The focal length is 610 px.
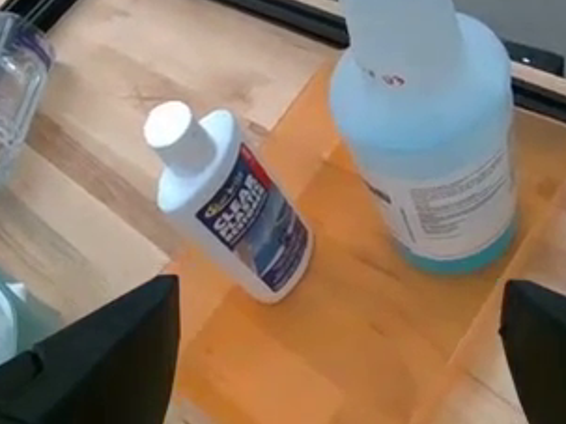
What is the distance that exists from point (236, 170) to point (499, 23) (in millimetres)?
1461

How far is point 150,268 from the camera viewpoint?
19.06 inches

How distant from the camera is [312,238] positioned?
17.29 inches

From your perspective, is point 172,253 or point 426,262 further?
point 172,253

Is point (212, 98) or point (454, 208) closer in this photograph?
point (454, 208)

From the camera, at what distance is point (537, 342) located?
3.63 inches

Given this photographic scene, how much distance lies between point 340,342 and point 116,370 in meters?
0.338

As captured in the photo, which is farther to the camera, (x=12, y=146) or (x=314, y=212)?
(x=12, y=146)

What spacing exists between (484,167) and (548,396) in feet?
0.725

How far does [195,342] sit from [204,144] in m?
0.187

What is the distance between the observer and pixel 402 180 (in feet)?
0.981

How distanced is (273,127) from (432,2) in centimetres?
28.7

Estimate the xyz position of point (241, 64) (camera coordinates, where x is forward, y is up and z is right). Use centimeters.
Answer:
(55.4, 13.6, -3.8)

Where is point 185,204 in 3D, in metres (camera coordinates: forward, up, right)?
(0.312, 0.004, -0.050)

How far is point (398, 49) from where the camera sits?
24.5 cm

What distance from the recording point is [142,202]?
517mm

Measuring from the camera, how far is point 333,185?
1.512ft

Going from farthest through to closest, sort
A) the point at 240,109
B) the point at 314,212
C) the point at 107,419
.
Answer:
the point at 240,109 → the point at 314,212 → the point at 107,419

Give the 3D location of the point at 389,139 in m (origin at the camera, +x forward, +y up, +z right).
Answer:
(0.279, 0.034, 0.049)

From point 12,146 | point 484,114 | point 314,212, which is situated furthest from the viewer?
point 12,146

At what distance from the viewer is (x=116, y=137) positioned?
0.566 metres

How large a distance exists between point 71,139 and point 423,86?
42.2cm

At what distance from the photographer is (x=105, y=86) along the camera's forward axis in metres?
0.605
